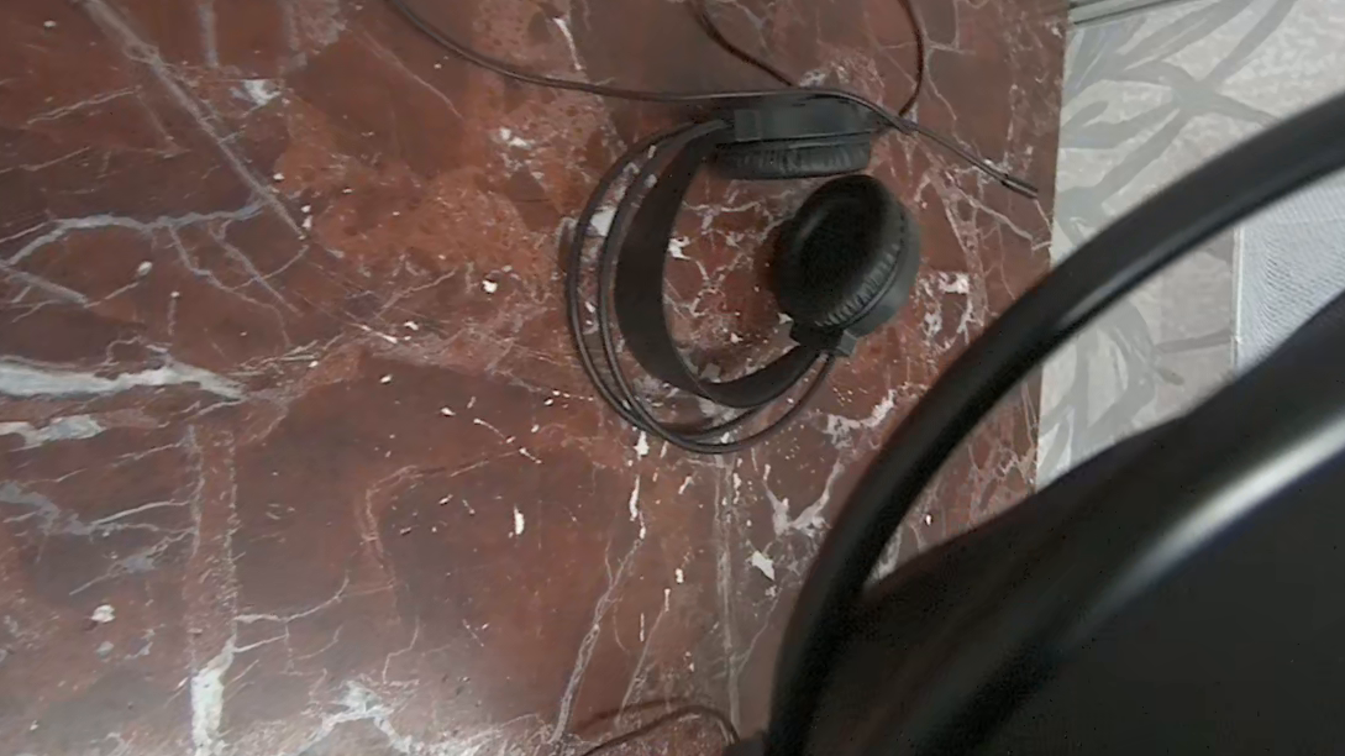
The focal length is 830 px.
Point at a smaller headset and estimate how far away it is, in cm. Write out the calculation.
Pixel: (845, 257)
Opposite edges: (578, 353), (891, 192)
Size in pixels = sqrt((891 - 578)^2 + (353 - 192)^2) = 352 px
Actual size: about 21.2 cm
Depth = focal length * actual size / size in pixels = 830 * 21.2 / 352 = 50.0 cm
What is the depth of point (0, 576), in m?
0.285
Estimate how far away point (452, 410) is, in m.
0.405
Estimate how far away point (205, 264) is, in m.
0.330
